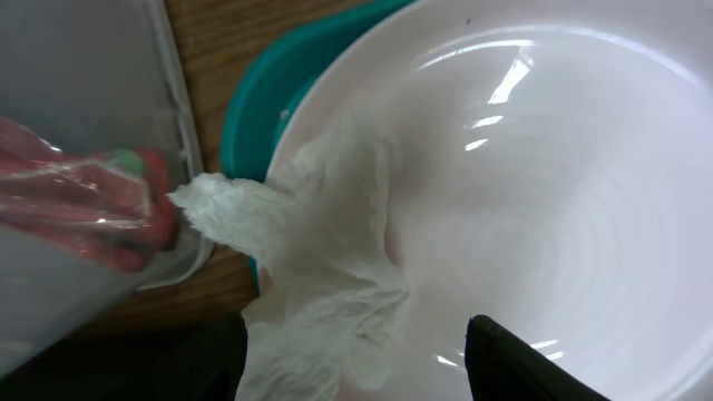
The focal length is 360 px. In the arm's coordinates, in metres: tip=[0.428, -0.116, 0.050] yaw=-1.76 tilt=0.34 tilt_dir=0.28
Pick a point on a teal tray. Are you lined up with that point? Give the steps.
Teal tray: pixel (285, 70)
Spot straight below the gripper: (371, 279)
Offset right in the image ≈ -0.033 m
Offset up in the image ≈ 0.075 m
Image right, in the arm's axes = (cos(yaw), sin(yaw)) = (cos(-1.76), sin(-1.76)) = (-0.188, -0.982)
Image up, in the arm's axes = (-sin(yaw), cos(yaw)) = (0.982, -0.188)
Move = offset right × image right + offset up × image up = -0.033 × (-0.188, -0.982) + 0.075 × (0.982, -0.188) = (0.080, 0.018) m
Goal = tip + move = (0.428, -0.116) + (0.080, 0.018) = (0.508, -0.098) m
Distance to move = √(0.080² + 0.018²) = 0.082 m
Lined up (within 0.02 m)? 0.082 ≥ 0.02, so no
